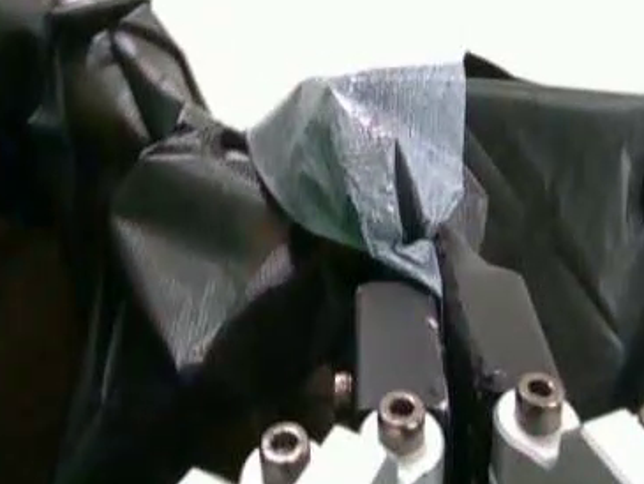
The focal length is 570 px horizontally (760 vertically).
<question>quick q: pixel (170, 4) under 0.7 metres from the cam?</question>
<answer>yes</answer>
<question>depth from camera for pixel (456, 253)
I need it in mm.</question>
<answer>126 millimetres</answer>
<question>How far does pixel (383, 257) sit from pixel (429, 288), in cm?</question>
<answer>1.2 centimetres</answer>
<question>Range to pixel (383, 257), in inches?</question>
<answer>5.0 inches</answer>
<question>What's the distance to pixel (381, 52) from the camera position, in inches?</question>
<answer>18.7 inches</answer>
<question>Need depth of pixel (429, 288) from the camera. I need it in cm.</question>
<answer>12.1 centimetres</answer>
